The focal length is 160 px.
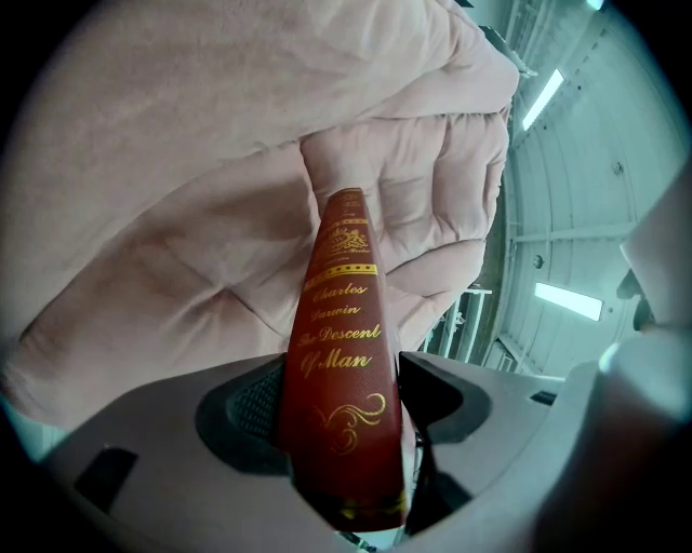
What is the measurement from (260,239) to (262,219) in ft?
0.069

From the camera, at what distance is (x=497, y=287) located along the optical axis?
8.400ft

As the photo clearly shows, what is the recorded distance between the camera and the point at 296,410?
60 mm

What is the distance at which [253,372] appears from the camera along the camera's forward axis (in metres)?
0.062

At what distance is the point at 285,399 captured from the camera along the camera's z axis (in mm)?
67

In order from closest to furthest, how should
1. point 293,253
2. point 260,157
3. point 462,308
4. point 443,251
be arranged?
point 260,157 < point 293,253 < point 443,251 < point 462,308

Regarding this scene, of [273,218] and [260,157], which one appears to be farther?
[273,218]

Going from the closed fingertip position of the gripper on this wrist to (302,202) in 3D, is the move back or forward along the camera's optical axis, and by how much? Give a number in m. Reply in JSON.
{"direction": "forward", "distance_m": 0.094}

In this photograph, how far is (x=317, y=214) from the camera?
0.256m

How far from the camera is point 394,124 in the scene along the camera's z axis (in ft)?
0.695

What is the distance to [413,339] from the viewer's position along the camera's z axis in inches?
14.23

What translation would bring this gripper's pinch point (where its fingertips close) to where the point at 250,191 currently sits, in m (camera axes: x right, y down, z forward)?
(-0.097, -0.127, 0.016)

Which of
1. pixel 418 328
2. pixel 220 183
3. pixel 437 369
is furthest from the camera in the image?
pixel 418 328

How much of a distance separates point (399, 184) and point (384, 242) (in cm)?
13.1

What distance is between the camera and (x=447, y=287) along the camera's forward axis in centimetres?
42.1

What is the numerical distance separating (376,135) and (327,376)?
1.019 ft

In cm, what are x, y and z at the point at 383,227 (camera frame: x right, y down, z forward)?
(7.9, -10.4, 36.5)

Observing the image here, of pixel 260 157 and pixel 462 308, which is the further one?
pixel 462 308

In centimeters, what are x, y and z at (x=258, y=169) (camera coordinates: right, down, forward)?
(-8.4, -9.8, 12.8)

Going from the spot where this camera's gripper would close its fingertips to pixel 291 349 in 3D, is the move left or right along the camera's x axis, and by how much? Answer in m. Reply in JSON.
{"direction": "left", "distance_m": 0.039}

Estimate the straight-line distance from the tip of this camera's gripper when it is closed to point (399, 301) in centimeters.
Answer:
30.4

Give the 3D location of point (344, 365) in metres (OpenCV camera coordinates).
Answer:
(-0.002, 0.041, 0.067)

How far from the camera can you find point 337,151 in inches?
8.14

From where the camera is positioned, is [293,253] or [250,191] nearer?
[250,191]

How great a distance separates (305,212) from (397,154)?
196 mm

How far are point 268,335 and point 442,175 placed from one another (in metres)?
0.465

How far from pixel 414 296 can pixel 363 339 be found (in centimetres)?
37.5
